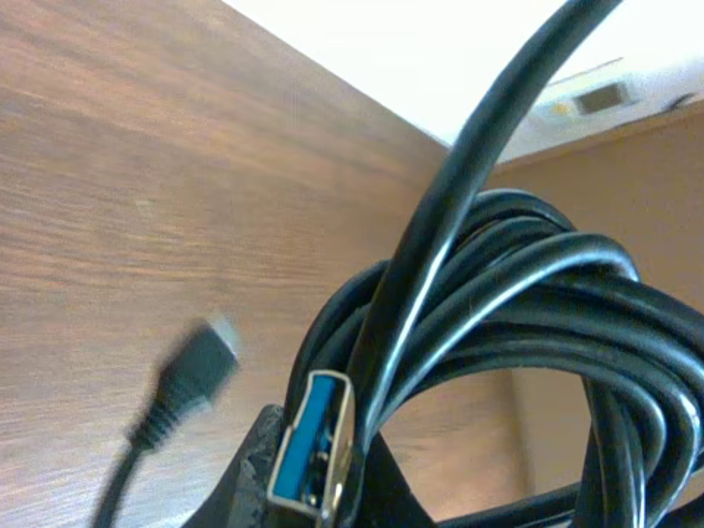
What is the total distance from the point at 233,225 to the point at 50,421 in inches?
7.12

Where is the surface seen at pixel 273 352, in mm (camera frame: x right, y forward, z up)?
(-61, 368, -69)

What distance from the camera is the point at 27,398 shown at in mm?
224

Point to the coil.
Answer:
(559, 294)

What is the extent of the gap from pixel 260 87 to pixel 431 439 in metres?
0.42

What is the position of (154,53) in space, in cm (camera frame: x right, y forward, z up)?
(-14.0, 32.8, 14.9)

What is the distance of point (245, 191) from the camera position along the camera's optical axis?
37.8 cm

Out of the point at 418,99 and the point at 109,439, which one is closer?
the point at 109,439

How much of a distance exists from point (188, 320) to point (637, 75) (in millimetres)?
645

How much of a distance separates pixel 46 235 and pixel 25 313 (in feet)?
0.14

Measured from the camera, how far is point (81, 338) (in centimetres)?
25.0

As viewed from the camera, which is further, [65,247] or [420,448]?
[420,448]

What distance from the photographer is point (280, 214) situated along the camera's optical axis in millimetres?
407

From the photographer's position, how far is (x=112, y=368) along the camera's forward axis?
10.30 inches

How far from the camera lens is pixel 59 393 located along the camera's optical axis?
23.6cm

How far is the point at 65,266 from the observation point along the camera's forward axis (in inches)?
9.87

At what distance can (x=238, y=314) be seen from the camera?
34.6 centimetres

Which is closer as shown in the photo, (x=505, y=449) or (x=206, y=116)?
(x=206, y=116)

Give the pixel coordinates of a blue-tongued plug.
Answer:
(305,458)
